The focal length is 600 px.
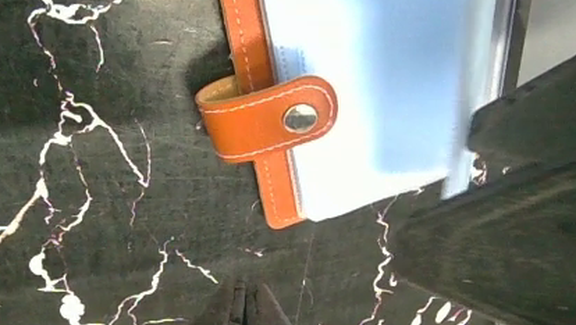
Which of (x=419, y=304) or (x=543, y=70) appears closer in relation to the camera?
(x=543, y=70)

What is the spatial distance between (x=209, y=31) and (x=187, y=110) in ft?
0.084

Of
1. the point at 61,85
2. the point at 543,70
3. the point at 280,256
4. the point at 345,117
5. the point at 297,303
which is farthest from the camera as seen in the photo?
the point at 297,303

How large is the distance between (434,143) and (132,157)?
10.3 cm

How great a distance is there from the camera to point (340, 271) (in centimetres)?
25.7

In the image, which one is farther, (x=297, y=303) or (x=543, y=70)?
(x=297, y=303)

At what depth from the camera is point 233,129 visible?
0.172 metres

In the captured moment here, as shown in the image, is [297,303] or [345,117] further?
[297,303]

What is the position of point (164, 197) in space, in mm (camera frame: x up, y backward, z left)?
(-12, -200, 41)

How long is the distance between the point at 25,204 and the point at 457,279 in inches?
5.21

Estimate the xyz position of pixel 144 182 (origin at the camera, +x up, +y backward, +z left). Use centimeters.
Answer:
(-0.7, -19.4, 4.7)

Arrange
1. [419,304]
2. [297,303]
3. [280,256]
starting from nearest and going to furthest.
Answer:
[280,256] → [297,303] → [419,304]

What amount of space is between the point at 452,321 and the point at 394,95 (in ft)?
0.553

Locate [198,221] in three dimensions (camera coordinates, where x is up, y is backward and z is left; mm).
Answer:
(-21, -212, 32)

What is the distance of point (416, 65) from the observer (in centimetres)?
19.1

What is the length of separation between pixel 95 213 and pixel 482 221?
0.130 m

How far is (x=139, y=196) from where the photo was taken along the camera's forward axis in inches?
7.73

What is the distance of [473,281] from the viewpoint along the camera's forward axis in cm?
11.6

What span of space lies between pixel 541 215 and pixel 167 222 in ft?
0.440

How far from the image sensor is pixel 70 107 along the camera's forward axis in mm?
170

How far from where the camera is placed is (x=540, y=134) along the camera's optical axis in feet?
0.545

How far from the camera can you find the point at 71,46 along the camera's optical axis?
0.160 metres

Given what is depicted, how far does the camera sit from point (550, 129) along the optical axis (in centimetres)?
16.5
